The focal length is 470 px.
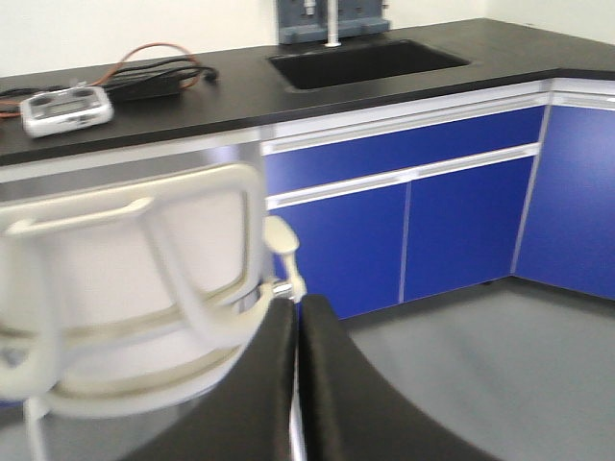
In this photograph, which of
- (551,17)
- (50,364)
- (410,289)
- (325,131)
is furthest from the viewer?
(551,17)

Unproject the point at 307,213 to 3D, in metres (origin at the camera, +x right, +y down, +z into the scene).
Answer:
(0.027, 0.008, 1.214)

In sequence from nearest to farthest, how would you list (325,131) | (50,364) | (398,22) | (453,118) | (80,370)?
(50,364) → (80,370) → (325,131) → (453,118) → (398,22)

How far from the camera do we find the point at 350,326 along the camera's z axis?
151.7cm

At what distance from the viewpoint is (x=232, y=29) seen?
1616mm

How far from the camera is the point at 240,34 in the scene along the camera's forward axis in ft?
5.358

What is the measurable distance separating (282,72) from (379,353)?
2.932 feet

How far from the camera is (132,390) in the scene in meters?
0.790

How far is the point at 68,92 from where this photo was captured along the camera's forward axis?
1.069 m

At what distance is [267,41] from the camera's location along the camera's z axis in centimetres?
167.2

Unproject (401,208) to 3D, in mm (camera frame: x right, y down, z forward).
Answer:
(285, -5, 1294)

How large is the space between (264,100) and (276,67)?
371mm

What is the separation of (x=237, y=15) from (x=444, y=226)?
3.160ft

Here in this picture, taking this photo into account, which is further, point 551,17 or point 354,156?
point 551,17

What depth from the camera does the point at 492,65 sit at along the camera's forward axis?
1.274 meters

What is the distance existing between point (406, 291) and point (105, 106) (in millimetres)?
978

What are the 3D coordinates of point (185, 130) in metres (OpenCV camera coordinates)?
(-0.235, -0.171, 1.012)

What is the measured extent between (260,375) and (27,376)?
29.51 inches

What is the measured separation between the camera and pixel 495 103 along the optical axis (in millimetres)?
1216

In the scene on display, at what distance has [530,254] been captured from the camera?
4.910 ft

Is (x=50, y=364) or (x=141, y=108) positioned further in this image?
(x=141, y=108)

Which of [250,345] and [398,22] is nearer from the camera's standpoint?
[250,345]

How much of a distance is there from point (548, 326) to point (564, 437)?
14.87 inches
